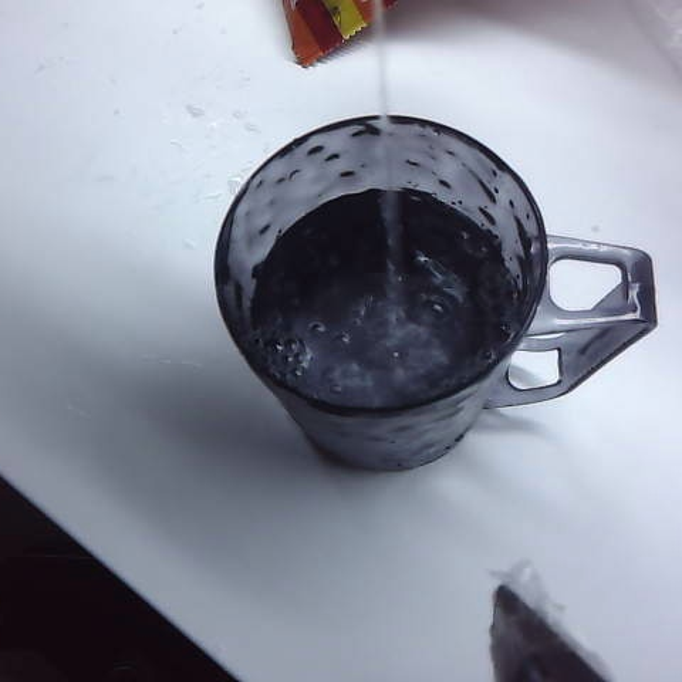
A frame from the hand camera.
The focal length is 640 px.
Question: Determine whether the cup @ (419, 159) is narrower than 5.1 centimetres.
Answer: No.

